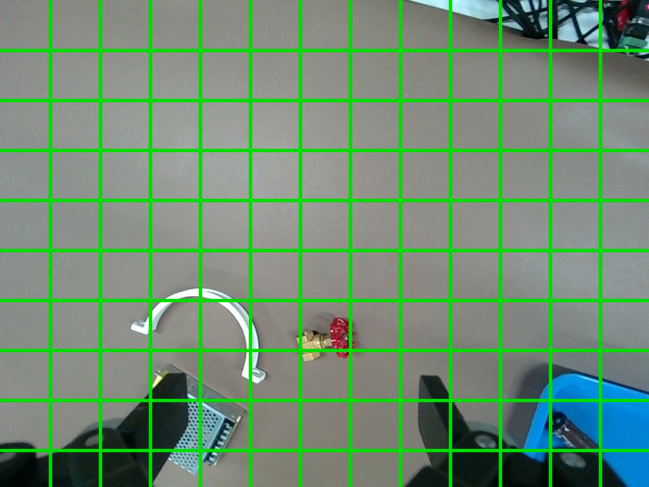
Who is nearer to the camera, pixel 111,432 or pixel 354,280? pixel 111,432
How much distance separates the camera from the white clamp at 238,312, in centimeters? 52.9
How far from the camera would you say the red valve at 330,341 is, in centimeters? 51.2
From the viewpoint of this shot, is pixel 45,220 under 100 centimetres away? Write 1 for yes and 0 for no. 1
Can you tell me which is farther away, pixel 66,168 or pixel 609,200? pixel 66,168
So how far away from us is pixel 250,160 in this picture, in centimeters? 54.1
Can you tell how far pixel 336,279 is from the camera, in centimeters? 53.3
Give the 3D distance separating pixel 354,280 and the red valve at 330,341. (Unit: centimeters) 8.6
